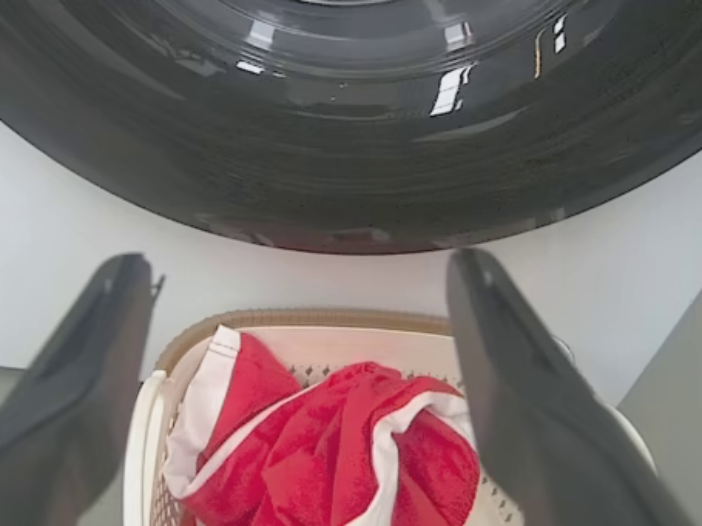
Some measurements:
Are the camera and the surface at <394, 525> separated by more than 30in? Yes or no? No.
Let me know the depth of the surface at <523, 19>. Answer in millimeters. Depth: 399mm.
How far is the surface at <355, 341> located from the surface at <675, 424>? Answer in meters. My estimate is 0.34m.
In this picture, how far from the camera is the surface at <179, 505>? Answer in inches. Its depth is about 20in.
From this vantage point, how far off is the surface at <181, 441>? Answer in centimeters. About 48cm from the camera.
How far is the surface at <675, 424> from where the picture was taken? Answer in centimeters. The depth is 69cm.
